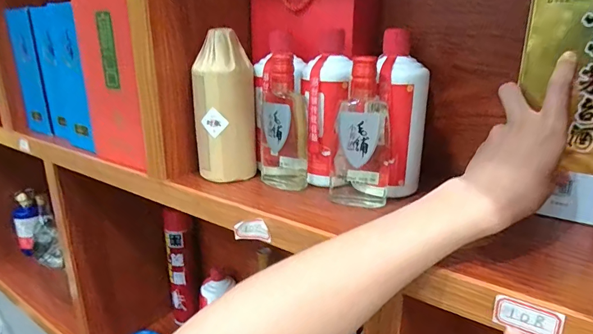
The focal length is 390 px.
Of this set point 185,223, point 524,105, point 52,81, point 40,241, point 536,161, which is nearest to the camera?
point 536,161

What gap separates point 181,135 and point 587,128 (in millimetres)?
453

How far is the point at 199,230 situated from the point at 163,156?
16.43 inches

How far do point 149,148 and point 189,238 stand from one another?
436 millimetres

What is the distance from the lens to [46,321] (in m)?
1.366

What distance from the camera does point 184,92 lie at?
0.508m

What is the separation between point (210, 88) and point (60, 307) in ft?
4.076

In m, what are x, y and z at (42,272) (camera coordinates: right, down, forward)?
(-0.829, 0.345, 1.283)

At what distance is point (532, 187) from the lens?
31.8cm

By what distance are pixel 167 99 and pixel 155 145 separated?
6.3 cm

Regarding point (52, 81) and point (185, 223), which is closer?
point (52, 81)

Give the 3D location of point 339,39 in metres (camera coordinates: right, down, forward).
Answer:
(0.052, -0.155, 0.478)

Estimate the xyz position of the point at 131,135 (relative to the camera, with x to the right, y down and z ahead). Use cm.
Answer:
(-26.2, -5.0, 62.4)

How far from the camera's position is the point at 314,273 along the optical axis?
0.273 m

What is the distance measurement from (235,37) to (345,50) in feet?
0.449

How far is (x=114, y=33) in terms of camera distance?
1.679 feet

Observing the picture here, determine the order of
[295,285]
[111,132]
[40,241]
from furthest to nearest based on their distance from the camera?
[40,241] > [111,132] > [295,285]

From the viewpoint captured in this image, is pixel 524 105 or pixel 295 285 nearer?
pixel 295 285

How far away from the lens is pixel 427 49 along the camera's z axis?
52.1cm

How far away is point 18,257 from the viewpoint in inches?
51.63

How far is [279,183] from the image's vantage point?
19.75 inches

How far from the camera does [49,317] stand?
135.0cm

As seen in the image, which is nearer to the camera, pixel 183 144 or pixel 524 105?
pixel 524 105
